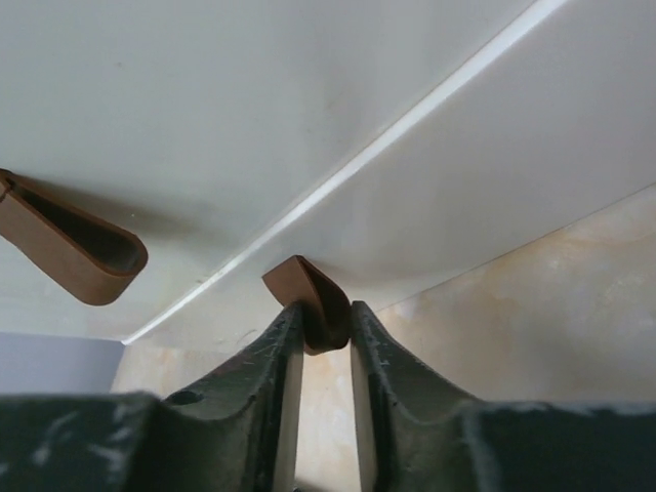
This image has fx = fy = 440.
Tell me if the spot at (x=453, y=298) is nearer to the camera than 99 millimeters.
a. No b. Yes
a
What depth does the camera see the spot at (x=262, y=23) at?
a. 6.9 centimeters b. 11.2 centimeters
a
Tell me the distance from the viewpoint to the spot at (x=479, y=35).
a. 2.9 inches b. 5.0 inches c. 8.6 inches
a
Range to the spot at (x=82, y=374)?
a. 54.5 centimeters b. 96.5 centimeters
a
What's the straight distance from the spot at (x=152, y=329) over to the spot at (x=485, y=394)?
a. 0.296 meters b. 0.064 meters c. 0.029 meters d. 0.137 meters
d
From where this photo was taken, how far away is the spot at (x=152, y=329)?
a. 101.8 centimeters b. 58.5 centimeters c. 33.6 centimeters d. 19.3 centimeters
d
